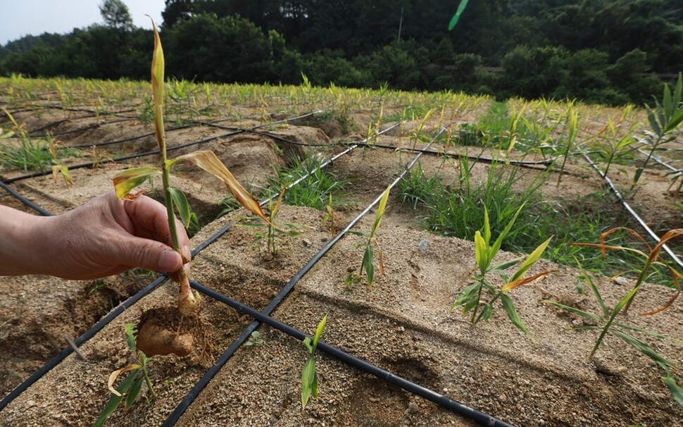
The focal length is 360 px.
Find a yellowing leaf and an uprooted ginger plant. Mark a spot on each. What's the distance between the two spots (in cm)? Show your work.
Yellowing leaf: pixel (158, 89), depth ≈ 34.2 cm
Uprooted ginger plant: pixel (174, 193), depth ≈ 38.6 cm
Difference across the image ≈ 9.6 cm
Depth difference = 38.6 - 34.2 = 4.4 cm
Straight-line distance = sqrt(difference across the image^2 + depth difference^2) = sqrt(9.6^2 + 4.4^2) = 10.6 cm
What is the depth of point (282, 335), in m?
0.552
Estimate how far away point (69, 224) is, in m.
0.439
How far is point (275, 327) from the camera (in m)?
0.553
